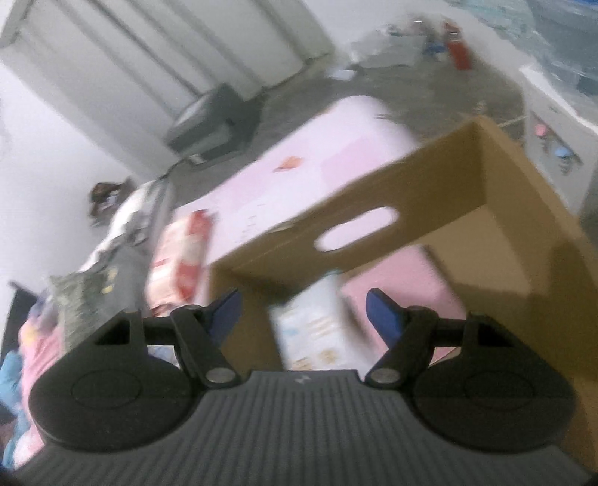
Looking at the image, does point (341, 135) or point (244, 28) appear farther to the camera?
point (244, 28)

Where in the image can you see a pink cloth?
(404, 284)

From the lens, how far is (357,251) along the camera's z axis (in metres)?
0.274

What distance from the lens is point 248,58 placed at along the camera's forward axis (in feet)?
6.007

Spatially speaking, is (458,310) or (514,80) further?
(514,80)

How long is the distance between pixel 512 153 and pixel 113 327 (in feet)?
0.757

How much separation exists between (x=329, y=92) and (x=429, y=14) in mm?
809

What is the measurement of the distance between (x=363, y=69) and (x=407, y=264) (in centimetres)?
160.8

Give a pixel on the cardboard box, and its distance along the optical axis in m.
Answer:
(505,209), 0.198 m

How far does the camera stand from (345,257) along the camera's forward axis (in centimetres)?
28.0

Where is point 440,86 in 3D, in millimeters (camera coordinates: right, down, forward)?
(630, -646, 1057)

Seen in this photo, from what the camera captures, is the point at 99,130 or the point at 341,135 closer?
the point at 341,135

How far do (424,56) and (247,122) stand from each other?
1.203m

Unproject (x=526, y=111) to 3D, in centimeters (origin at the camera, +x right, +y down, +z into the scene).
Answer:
(58.2, -29.9, 50.5)

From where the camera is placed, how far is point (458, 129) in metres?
0.173

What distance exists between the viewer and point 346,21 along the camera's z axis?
1.468 m

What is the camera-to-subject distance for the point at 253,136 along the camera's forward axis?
5.953 feet

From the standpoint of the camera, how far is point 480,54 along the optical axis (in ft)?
3.033

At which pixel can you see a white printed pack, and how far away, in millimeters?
(321, 329), 247 millimeters

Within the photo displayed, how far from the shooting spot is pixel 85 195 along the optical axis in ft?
7.349
